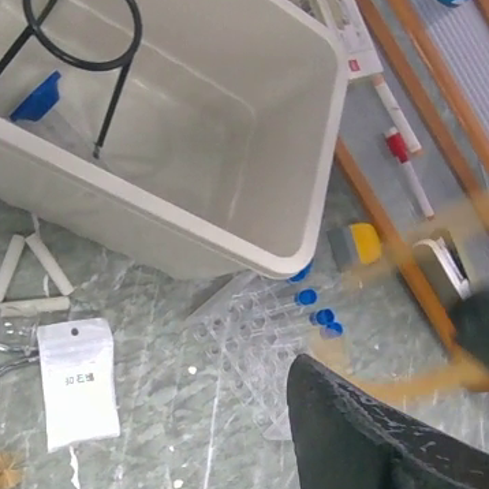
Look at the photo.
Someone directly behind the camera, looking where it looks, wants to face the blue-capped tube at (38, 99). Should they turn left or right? Left.
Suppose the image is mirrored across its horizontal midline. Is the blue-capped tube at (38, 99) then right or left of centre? Left.
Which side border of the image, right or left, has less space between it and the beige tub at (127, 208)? Left.
